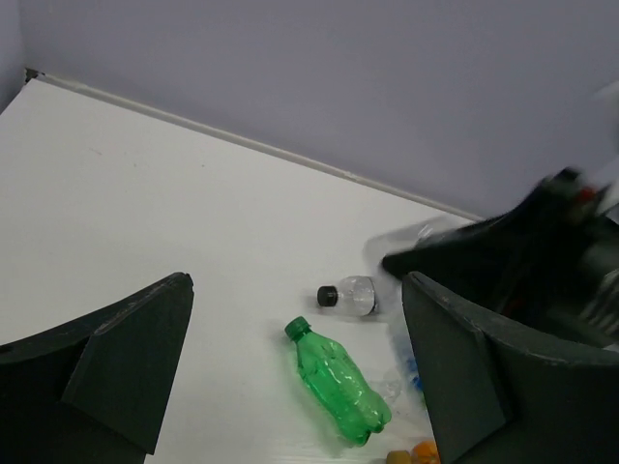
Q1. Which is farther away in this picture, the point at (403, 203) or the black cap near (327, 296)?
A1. the point at (403, 203)

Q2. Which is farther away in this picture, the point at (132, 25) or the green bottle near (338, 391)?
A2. the point at (132, 25)

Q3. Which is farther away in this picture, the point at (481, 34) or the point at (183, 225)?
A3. the point at (481, 34)

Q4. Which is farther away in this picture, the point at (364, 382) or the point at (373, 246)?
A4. the point at (373, 246)

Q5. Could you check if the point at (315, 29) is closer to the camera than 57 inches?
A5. yes

